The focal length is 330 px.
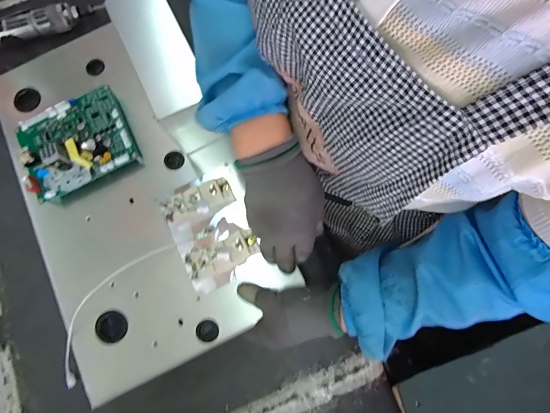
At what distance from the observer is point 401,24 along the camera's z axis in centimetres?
17.6

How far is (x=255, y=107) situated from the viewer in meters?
0.312

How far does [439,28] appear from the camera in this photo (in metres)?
0.164

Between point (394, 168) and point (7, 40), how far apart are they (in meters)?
0.737

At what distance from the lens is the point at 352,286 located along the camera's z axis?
0.348 m

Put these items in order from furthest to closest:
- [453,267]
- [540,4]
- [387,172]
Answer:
[453,267]
[387,172]
[540,4]

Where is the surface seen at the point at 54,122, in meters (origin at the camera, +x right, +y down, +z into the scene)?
(-0.325, -0.123, 0.485)

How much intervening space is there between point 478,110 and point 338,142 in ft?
0.320

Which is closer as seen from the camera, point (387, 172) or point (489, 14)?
point (489, 14)

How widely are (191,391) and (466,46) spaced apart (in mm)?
502

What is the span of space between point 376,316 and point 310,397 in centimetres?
20.4

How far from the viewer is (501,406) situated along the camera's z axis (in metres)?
0.448

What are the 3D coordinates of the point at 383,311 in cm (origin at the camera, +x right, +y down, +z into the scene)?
(11.2, 10.8, 33.9)

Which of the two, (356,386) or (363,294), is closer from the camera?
(363,294)

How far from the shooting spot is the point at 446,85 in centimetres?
16.9

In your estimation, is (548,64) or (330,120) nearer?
(548,64)

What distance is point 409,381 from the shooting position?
0.457 m

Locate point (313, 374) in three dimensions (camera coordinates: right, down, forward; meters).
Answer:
(0.054, 0.236, 0.463)

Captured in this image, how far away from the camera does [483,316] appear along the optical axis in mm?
314

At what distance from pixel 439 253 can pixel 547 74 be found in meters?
0.215

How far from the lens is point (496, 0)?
0.460ft

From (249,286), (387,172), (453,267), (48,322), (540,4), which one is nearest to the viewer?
(540,4)

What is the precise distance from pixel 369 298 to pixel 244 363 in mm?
222
